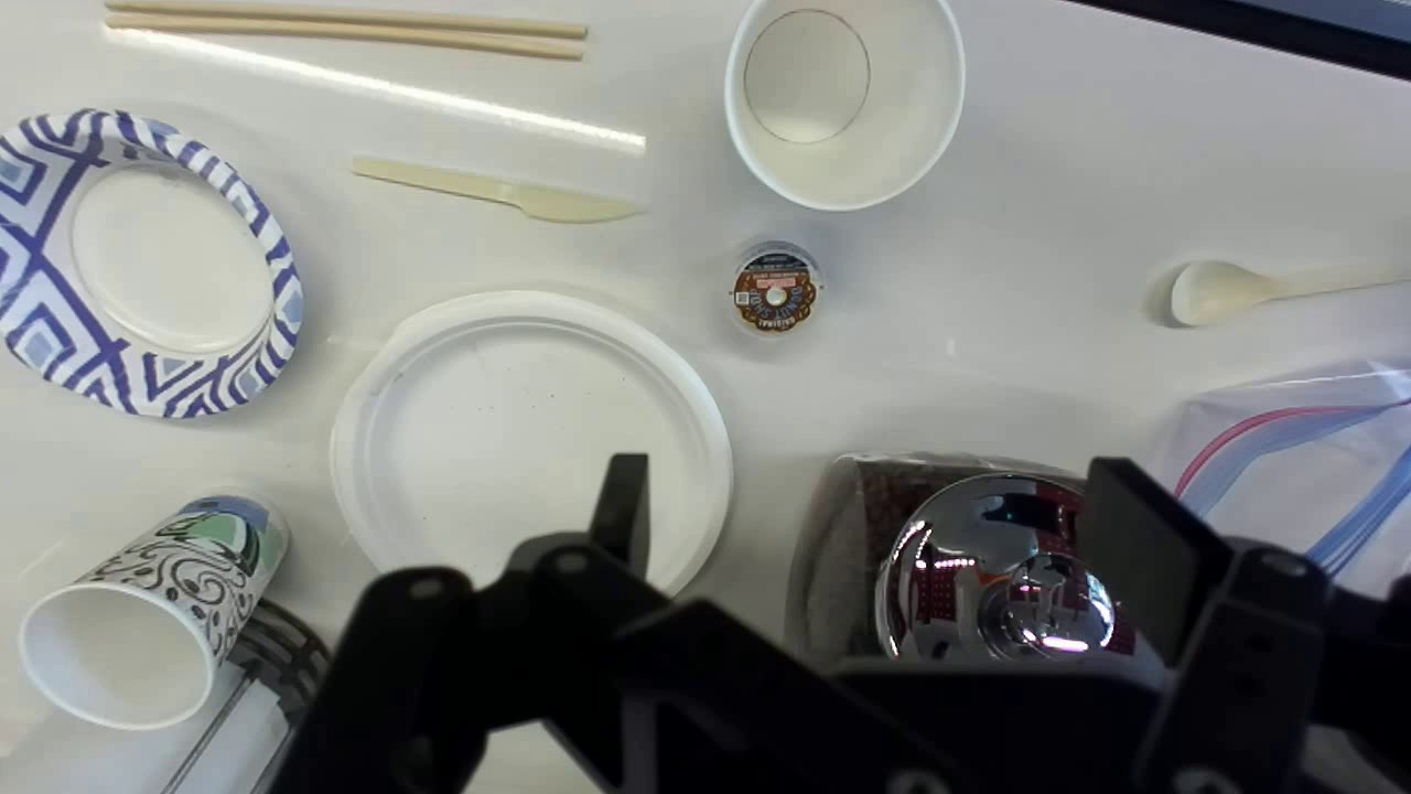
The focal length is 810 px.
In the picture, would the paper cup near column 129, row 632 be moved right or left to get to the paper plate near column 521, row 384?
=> Right.
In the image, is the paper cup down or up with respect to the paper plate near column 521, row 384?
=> Down.
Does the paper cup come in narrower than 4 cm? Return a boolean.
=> False
